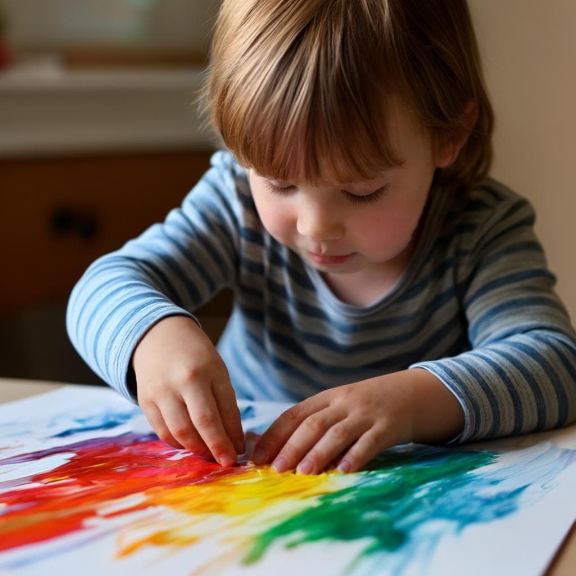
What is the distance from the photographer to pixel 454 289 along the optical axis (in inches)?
30.0

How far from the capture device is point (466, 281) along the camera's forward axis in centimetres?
76

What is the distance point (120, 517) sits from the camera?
1.43 ft

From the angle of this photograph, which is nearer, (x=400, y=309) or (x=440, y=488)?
(x=440, y=488)

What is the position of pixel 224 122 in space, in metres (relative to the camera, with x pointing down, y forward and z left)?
(-0.12, 0.62, 0.05)

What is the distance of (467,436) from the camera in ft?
1.85

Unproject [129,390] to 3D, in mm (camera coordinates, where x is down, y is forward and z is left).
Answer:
(76, 607, 117)

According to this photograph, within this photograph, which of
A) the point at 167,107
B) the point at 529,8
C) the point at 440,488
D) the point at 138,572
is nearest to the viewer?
the point at 138,572

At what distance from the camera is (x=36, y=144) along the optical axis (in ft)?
4.78

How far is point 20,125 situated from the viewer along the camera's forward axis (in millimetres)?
1442

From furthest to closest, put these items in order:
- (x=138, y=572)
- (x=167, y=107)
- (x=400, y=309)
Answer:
(x=167, y=107) → (x=400, y=309) → (x=138, y=572)

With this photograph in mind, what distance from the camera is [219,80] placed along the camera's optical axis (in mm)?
626

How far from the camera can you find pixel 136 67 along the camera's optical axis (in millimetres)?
1729

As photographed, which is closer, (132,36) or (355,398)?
(355,398)

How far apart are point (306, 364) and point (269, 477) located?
0.32 m

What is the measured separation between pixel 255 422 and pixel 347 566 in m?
0.24

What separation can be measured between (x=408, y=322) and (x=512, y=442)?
225 mm

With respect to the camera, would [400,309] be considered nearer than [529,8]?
Yes

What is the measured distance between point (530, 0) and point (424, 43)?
405mm

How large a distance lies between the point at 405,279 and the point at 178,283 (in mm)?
211

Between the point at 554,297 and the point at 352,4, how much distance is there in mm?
296

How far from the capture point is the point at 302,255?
0.69 meters

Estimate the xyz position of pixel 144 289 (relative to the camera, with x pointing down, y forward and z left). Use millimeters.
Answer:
(2, 649, 114)
